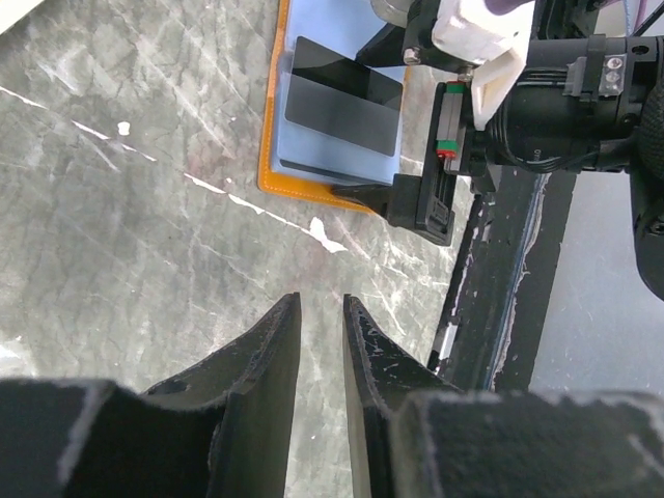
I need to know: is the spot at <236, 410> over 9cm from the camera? no
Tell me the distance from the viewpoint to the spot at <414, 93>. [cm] 33.9cm
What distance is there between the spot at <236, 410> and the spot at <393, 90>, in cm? 28.5cm
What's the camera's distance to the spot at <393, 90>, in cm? 30.8cm
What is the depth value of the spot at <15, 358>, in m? 0.211m
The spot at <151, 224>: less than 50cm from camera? yes
